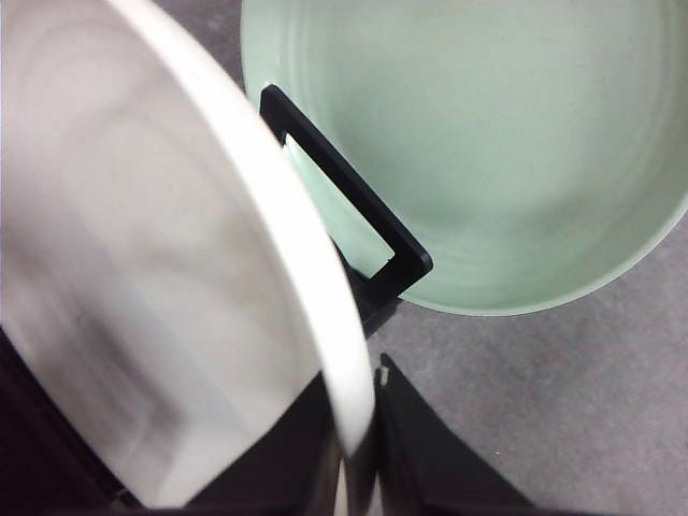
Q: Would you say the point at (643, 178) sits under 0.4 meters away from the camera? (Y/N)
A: Y
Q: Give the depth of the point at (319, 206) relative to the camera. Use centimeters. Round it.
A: 26
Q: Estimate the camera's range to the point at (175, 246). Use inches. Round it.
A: 6
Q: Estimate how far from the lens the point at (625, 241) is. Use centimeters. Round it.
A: 18
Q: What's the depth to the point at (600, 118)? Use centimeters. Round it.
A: 18
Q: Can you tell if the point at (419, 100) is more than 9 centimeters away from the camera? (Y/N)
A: Y
